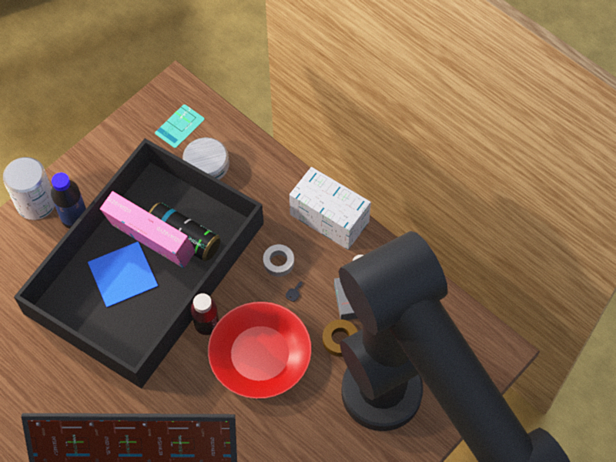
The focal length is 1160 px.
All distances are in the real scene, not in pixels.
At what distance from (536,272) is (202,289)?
2.557ft

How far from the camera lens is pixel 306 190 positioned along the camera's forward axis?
2.08m

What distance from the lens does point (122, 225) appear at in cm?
203.3

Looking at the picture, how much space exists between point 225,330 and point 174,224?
8.46 inches

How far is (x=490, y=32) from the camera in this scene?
195.1 centimetres

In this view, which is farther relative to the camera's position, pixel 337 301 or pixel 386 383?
pixel 337 301

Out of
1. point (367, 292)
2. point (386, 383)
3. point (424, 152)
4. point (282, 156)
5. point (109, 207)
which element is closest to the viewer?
point (367, 292)

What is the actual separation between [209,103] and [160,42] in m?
1.26

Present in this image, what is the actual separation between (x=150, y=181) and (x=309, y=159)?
76.7 centimetres

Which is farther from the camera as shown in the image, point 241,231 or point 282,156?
point 282,156

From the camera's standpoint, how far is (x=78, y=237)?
2.08 metres

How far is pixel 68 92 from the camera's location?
337.6 cm

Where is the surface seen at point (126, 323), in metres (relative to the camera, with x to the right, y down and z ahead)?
(-0.320, 0.162, 2.043)

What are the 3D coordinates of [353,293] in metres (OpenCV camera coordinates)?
(0.063, 0.087, 1.599)

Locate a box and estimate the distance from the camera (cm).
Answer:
[148,229], 199.3 cm

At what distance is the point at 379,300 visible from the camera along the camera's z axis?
1.55 metres

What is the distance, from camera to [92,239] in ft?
6.95

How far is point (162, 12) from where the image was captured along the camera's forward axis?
3509 mm
